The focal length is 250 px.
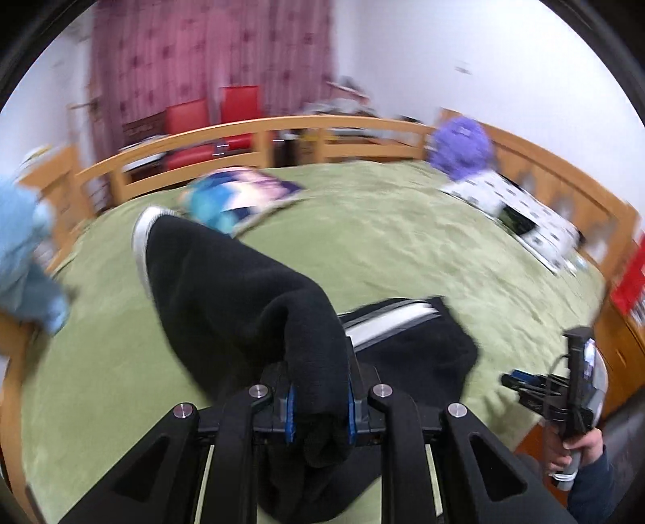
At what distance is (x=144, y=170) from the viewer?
1292 millimetres

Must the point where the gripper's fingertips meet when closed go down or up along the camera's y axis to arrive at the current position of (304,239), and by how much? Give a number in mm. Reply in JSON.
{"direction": "up", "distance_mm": 142}

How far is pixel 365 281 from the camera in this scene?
0.528 m

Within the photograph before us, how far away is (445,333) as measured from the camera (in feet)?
1.183

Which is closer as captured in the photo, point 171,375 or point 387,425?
point 387,425

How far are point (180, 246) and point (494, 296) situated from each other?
63.1cm

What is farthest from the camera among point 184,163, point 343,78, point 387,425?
point 343,78

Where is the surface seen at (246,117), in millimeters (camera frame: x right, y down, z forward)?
(-619, -1384, 1723)

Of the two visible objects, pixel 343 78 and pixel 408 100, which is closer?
pixel 408 100

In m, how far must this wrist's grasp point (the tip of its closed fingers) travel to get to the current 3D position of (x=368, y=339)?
0.244

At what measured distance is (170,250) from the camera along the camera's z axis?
0.175 metres

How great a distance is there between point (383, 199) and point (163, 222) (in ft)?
2.666

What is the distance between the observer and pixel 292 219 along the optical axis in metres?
0.719

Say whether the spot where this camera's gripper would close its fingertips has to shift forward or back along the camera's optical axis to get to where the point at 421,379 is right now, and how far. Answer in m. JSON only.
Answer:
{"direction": "forward", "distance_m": 0.194}

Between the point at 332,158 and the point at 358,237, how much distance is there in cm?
67.3

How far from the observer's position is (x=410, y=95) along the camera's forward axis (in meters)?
1.413

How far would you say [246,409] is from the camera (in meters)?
0.071

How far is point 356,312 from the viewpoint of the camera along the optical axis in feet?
1.340

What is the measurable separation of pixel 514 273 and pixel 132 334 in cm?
97.7

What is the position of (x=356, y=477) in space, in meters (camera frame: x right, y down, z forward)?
(0.048, 0.247, 0.236)

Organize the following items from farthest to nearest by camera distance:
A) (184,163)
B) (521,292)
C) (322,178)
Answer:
(184,163) > (322,178) > (521,292)

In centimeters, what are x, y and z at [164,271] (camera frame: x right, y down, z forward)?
(-12.6, -0.8, 17.5)

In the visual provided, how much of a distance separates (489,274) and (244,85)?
7.660 feet

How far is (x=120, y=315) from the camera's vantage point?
1.378 ft

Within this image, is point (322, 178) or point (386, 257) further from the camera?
point (322, 178)

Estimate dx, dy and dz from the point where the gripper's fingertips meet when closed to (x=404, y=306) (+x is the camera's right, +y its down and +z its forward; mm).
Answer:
(143, 8, 267)

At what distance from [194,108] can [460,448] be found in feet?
7.739
